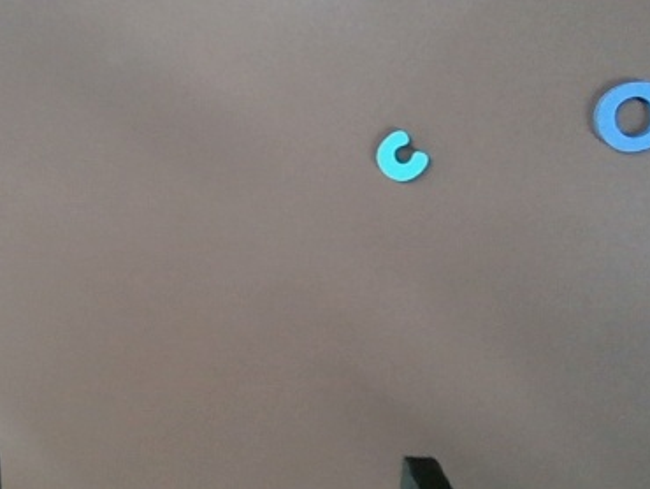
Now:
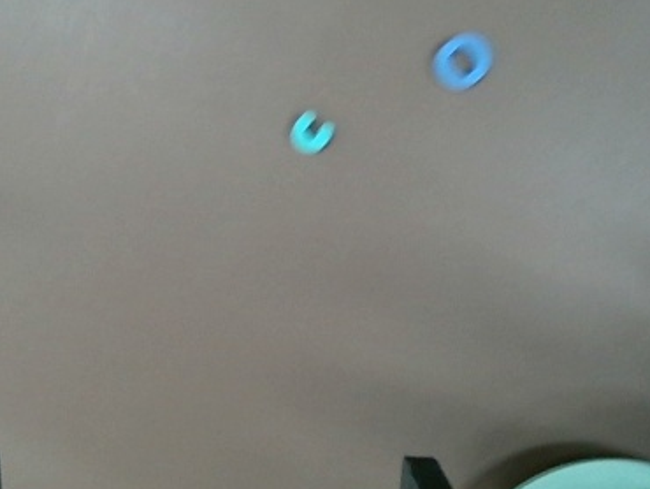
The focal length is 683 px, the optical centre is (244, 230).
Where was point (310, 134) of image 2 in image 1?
[399, 158]
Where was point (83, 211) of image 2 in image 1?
[108, 175]
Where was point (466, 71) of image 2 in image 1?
[637, 129]
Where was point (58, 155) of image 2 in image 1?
[96, 102]
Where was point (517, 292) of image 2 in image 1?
[611, 433]
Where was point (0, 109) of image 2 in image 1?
[44, 31]
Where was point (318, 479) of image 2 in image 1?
out of view
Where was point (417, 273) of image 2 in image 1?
[486, 368]
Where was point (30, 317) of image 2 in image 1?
[26, 275]
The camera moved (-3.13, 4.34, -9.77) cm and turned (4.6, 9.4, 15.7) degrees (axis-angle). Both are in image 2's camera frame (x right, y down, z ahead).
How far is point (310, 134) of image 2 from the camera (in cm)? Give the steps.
Same point in image 1: (399, 158)
Lens distortion: small
Corrected for the turn = (399, 158) rotated by (-4.6, -9.4, -15.7) degrees = (268, 190)
Shift in y = 190 − 134 = 56 px
Pixels from centre = 190 − 230 = -40 px
Depth = (focal length × move down − pixels from centre × move ahead) / shift = (683 × 4.34 − (-40) × (-9.77)) / 56 = (2964.22 − 390.8) / 56 = 2573.42 / 56 = 46.0 cm
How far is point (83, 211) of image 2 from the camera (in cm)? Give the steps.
Same point in image 1: (108, 175)
Lens distortion: small
Corrected for the turn = (108, 175) rotated by (-4.6, -9.4, -15.7) degrees = (-15, 285)
Shift in x = -15 − 83 = -98 px
Pixels from centre = -15 − 244 = -259 px
Depth = (focal length × move right − pixels from centre × move ahead) / shift = (683 × (-3.13) − (-259) × (-9.77)) / (-98) = (-2137.79 − 2530.43) / (-98) = -4668.22 / (-98) = 47.6 cm
